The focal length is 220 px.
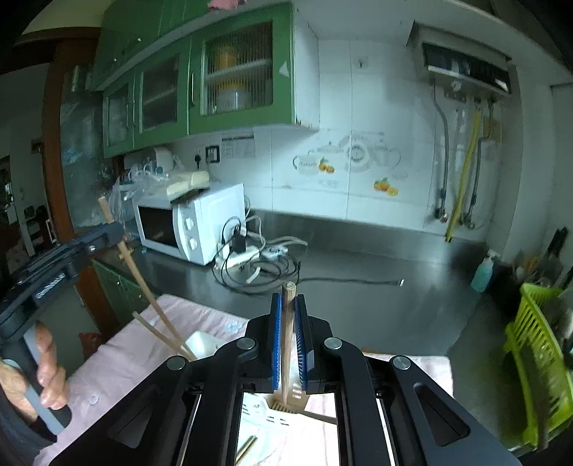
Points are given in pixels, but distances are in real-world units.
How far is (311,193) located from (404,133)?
45.3 cm

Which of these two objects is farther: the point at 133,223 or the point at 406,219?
the point at 133,223

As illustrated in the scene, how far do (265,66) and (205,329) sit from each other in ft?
2.409

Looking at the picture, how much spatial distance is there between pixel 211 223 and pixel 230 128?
1.108 feet

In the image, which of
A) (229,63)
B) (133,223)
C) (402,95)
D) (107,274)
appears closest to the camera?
(229,63)

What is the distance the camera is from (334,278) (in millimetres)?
726

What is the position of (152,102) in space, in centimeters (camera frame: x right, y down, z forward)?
(-54.0, -53.7, 67.6)

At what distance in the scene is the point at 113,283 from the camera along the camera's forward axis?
830 millimetres

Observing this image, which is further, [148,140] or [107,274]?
[107,274]

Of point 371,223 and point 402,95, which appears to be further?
point 371,223

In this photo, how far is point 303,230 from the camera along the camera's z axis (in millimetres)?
966

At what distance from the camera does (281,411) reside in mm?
219

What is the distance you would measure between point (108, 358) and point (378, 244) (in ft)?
3.246

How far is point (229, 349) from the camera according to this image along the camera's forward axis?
7.2 centimetres

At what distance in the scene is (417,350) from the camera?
41.7 cm

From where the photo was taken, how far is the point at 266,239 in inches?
40.70

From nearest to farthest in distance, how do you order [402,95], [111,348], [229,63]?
[111,348]
[229,63]
[402,95]

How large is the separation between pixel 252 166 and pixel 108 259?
83.3 centimetres

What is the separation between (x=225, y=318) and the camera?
523 millimetres

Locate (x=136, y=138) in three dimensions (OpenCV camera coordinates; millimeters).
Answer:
(-641, -418, 743)

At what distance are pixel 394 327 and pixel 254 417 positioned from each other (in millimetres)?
418

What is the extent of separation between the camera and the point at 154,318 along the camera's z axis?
1.619 feet

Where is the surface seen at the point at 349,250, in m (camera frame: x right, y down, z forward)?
(0.263, 0.071, 0.915)
